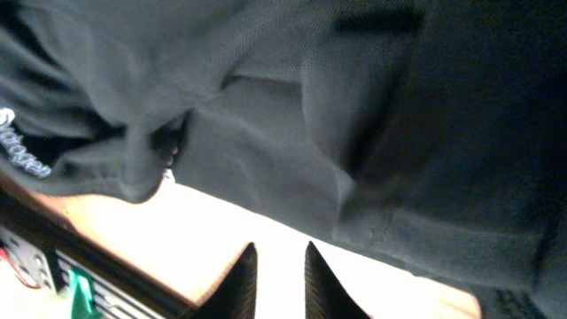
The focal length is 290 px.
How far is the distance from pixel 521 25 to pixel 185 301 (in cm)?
27.0

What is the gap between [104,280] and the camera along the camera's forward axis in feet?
0.814

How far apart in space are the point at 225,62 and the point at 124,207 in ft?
0.590

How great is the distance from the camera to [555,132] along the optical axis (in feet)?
0.294

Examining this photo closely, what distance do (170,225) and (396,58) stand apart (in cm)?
18.2

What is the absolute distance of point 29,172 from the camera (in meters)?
0.160

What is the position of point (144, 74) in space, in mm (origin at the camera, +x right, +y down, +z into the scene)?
(-55, -34, 116)

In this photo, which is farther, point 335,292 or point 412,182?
point 412,182

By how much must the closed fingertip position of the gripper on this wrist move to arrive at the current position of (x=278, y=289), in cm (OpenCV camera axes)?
(-0.1, 5.0, 9.1)

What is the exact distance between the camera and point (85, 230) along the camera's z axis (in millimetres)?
265

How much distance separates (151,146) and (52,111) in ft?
0.256

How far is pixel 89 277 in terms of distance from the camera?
0.838ft

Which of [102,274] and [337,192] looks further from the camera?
[102,274]

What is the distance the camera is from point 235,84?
0.400ft

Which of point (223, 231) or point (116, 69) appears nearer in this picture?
point (116, 69)

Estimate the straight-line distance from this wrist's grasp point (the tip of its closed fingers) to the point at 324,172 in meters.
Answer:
0.048

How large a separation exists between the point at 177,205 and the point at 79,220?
13.8 centimetres

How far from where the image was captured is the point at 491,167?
0.323 feet

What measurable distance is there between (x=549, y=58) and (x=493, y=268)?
0.246 ft

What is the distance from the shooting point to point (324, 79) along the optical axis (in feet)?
0.318

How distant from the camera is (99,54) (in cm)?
13.1

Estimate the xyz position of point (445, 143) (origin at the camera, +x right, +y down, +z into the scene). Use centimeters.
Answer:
(5.7, -0.5, 10.0)

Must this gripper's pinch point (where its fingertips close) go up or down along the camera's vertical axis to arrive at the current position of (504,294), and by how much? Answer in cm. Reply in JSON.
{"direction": "down", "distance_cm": 2.4}

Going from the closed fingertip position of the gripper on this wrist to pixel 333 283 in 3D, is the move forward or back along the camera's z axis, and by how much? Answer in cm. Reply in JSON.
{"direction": "back", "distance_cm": 2.8}

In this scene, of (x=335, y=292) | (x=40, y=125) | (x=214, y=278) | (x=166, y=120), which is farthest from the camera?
(x=214, y=278)

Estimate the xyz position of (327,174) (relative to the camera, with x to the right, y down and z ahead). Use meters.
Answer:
(0.021, 0.007, 0.127)

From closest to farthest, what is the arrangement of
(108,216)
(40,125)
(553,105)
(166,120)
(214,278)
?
(553,105)
(166,120)
(40,125)
(214,278)
(108,216)
